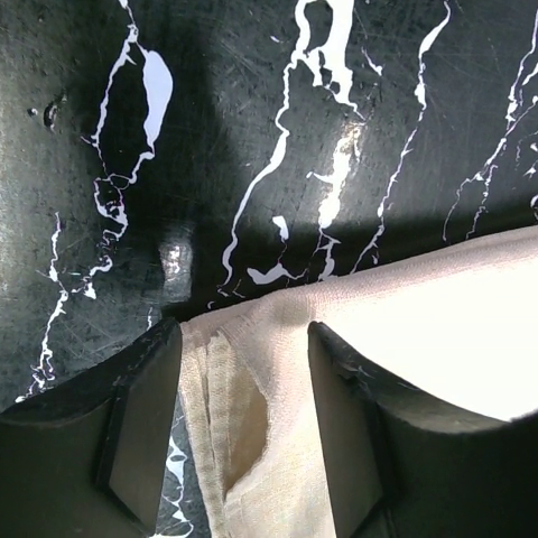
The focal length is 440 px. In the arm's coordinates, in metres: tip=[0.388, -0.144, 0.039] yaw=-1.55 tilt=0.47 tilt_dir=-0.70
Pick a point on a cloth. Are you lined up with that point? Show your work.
Cloth: at (491, 322)
Spot straight below the gripper: (226, 289)
Gap right in the image ≈ 0.125 m
Gap up in the image ≈ -0.031 m
Image right, in the arm's axes = (cos(yaw), sin(yaw)) = (cos(-1.55), sin(-1.55)) = (0.021, -1.000)
Image up, in the arm's axes = (-sin(yaw), cos(yaw)) = (1.000, 0.021)
Move = gap right * image right + gap up * image up = 0.125 * (0.021, -1.000) + (-0.031) * (1.000, 0.021) = (-0.028, -0.126) m
Target = tip + move = (0.388, -0.144) + (-0.028, -0.126) = (0.360, -0.270) m
Distance to move = sqrt((-0.028)^2 + (-0.126)^2) = 0.129 m
Lined up (within 0.02 m)? 0.129 >= 0.02, so no
